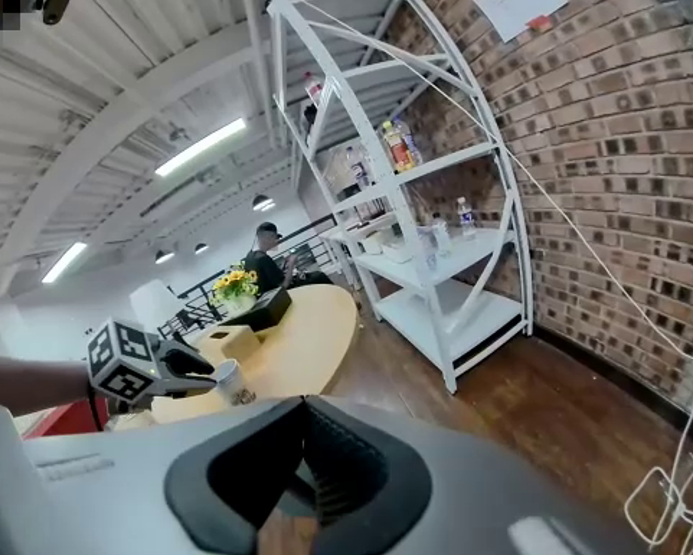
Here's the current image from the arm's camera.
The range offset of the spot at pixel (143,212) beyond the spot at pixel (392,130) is 215 centimetres.
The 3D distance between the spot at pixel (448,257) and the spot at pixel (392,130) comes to 54 centimetres.
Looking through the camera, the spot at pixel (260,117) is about 277 centimetres away.
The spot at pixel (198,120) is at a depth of 206 centimetres.
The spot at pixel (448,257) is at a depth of 91 centimetres.
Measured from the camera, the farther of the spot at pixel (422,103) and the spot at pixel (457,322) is the spot at pixel (422,103).
